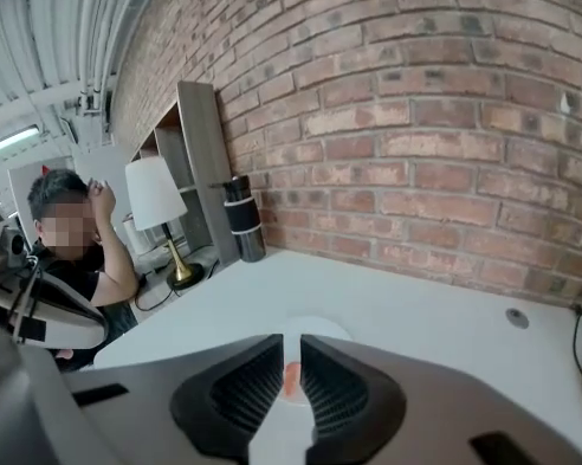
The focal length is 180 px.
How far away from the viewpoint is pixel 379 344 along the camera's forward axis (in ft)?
0.775

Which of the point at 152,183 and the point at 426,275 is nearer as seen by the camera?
the point at 426,275

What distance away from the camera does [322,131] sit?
1.243ft

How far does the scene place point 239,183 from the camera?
46.1 cm

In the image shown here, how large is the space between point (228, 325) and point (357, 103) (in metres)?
0.514

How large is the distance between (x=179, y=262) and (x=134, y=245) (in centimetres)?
59.5

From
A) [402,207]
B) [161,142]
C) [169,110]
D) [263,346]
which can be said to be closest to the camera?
[263,346]

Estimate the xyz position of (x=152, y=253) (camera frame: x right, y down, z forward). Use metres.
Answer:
(-0.729, 0.099, 0.796)

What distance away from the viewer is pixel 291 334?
27.4 centimetres

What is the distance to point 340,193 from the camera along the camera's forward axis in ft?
1.350

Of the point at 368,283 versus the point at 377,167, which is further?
the point at 368,283

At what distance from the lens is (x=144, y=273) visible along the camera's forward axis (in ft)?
1.906

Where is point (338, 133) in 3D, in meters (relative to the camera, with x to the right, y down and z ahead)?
(0.103, -0.216, 0.359)

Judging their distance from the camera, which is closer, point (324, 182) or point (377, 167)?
point (377, 167)

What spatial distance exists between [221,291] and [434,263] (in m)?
0.507

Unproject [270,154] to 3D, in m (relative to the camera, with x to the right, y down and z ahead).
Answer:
(-0.057, -0.220, 0.486)

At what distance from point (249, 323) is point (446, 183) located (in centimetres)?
46.2

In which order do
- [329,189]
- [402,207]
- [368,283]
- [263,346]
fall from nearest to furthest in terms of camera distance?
[263,346], [402,207], [368,283], [329,189]

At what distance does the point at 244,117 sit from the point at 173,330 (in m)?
0.592

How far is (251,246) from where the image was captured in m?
0.523

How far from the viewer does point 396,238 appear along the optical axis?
1.198ft

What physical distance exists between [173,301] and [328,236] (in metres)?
0.472

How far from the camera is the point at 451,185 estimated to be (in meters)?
0.265
